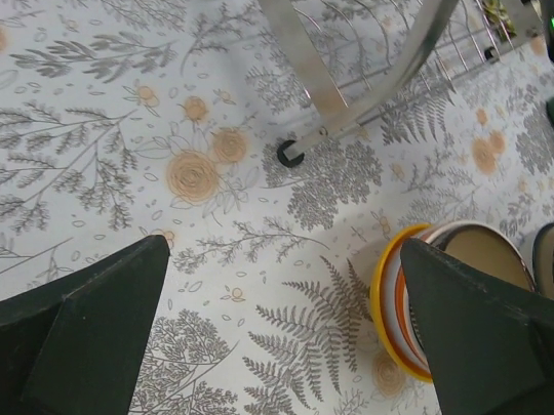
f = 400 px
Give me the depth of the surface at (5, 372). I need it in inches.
roughly 2.7 in

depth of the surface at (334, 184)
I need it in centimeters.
roughly 36.6 cm

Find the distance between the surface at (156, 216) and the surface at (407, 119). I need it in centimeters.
roughly 28.9 cm

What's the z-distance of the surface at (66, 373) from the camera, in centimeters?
roughly 8.6 cm

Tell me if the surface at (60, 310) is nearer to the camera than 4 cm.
nope

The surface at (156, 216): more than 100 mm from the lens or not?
yep

